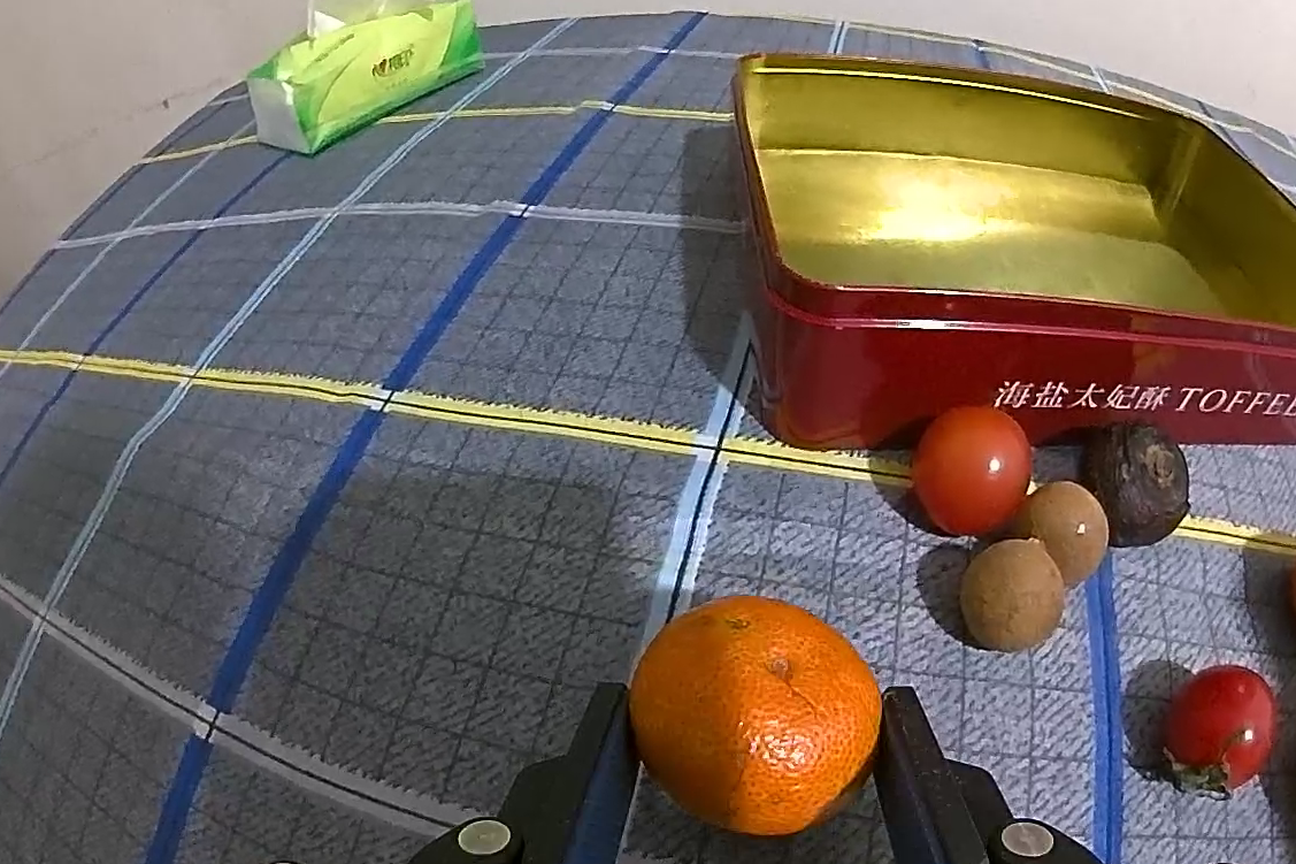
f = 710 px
Input: Suppose a radar at the camera lens pinged once. Would the echo off the large orange mandarin seen at (756,713) arrive before the echo off the green tissue pack seen at (365,74)?
Output: yes
Input: Scanning the image column by column from left to right, which do you reach first, the large orange mandarin seen at (756,713) or the green tissue pack seen at (365,74)?
Output: the green tissue pack
Input: Scanning the image like a line of Arabic text, which would you come to first, the large orange mandarin seen at (756,713) or the green tissue pack seen at (365,74)?
Output: the large orange mandarin
Input: If they were exactly equal in size, which would fill less of the frame: the large orange mandarin seen at (756,713) or the green tissue pack seen at (365,74)?
Output: the green tissue pack
